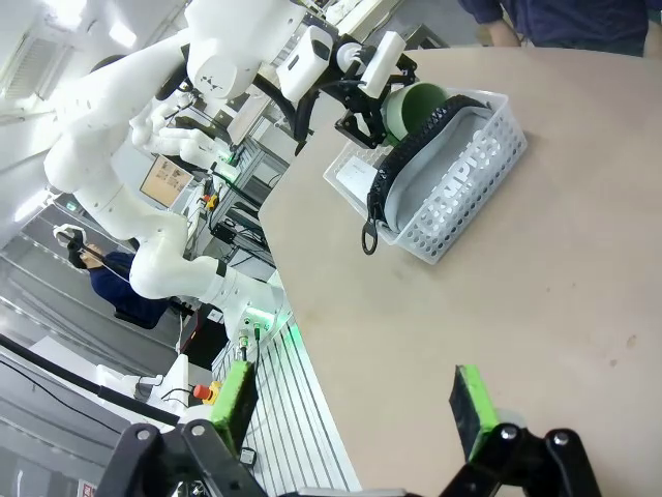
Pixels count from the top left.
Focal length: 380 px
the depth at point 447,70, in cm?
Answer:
64.7 cm
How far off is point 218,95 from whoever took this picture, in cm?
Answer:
40.1 cm
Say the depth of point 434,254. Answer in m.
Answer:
0.437 m
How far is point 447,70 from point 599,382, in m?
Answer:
0.629 m
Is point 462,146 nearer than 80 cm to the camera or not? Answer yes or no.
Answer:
yes
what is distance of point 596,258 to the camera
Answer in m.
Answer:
0.266 m
